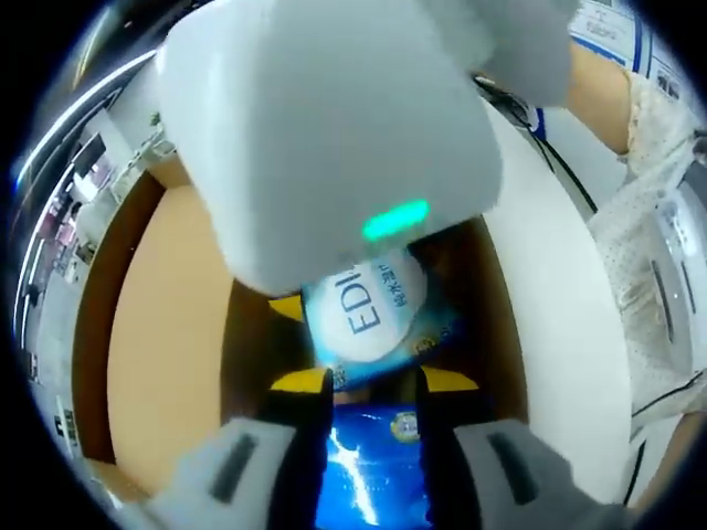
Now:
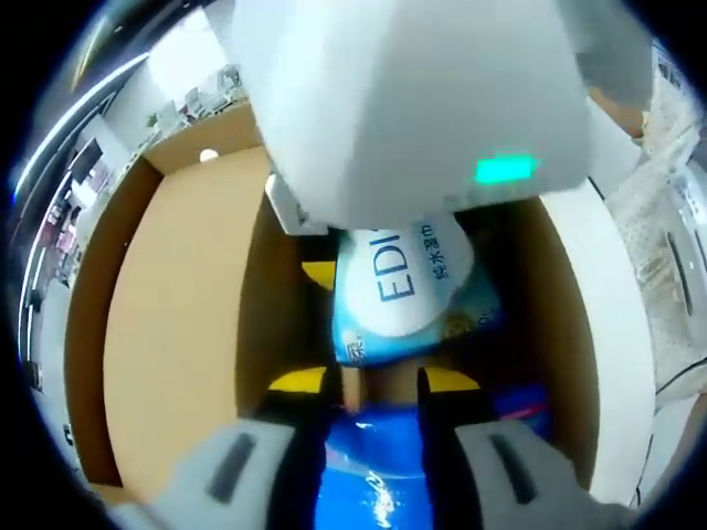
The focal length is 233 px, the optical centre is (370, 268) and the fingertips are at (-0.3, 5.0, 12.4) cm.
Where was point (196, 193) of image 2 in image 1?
[193, 211]
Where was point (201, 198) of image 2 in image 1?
[197, 216]
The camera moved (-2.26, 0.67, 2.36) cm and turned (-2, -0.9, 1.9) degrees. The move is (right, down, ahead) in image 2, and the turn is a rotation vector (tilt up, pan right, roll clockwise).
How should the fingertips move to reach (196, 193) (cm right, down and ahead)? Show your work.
Match in image 1: (193, 211)
Lens distortion: too large to triangulate
Depth by eye ≈ 13.4 cm
Right of the camera ≈ -13.4 cm
Down from the camera ≈ -5.7 cm
From the fingertips = (right, down, depth) − fingertips = (-13.4, -5.7, 13.4) − (-0.3, 5.0, 12.4) = (-13.1, -10.7, 1.0) cm
Between the fingers? no
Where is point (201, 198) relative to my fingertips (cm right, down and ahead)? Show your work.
Match in image 1: (197, 216)
Lens distortion: too large to triangulate
Depth by eye ≈ 13.1 cm
Right of the camera ≈ -12.3 cm
Down from the camera ≈ -5.1 cm
From the fingertips = (right, down, depth) − fingertips = (-12.3, -5.1, 13.1) − (-0.3, 5.0, 12.4) = (-12.0, -10.1, 0.7) cm
Between the fingers? no
